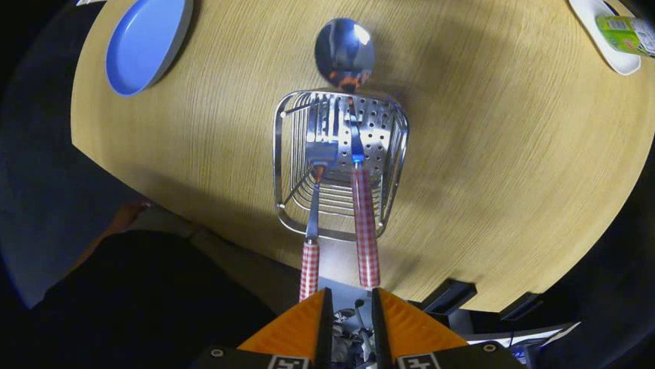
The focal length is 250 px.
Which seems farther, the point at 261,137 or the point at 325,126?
the point at 261,137

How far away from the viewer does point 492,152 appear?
205mm

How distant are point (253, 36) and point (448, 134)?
0.757ft

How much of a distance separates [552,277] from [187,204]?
618mm

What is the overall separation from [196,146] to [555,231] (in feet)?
1.631

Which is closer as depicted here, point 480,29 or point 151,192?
point 480,29

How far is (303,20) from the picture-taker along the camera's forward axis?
0.631ft

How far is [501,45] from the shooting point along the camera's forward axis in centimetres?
15.2

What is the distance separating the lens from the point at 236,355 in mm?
64

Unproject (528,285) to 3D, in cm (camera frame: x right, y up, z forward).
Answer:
(31.6, -18.5, 26.7)

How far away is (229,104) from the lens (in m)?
0.258

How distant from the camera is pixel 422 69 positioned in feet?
0.623

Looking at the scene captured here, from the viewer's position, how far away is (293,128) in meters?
0.249

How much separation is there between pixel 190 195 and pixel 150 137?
130 millimetres

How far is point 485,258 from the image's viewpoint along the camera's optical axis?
265mm

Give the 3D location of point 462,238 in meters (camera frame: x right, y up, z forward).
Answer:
(0.161, -0.073, 0.261)

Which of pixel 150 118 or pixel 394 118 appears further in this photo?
pixel 150 118
